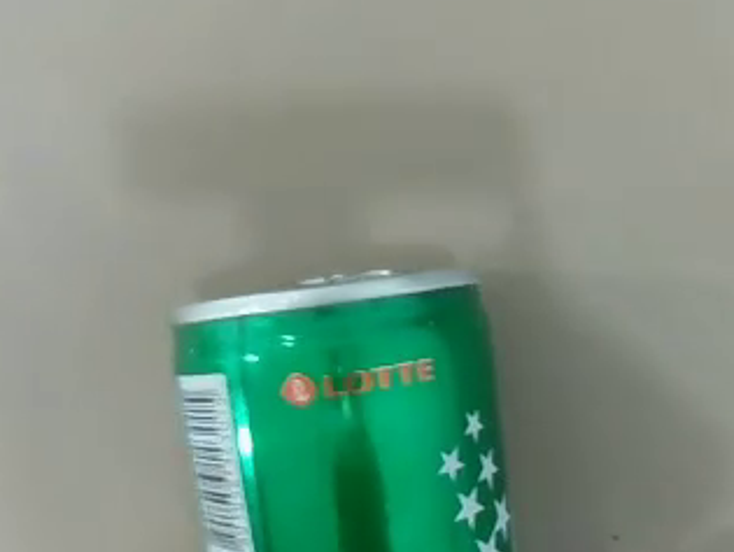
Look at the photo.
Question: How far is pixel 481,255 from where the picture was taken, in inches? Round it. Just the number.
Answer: 6

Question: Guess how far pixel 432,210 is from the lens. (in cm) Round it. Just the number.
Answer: 16

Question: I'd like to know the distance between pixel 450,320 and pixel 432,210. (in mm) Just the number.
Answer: 45

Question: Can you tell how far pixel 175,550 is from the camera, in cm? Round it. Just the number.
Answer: 17

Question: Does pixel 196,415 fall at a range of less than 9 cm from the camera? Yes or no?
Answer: no

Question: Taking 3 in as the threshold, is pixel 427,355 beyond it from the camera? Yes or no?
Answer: yes

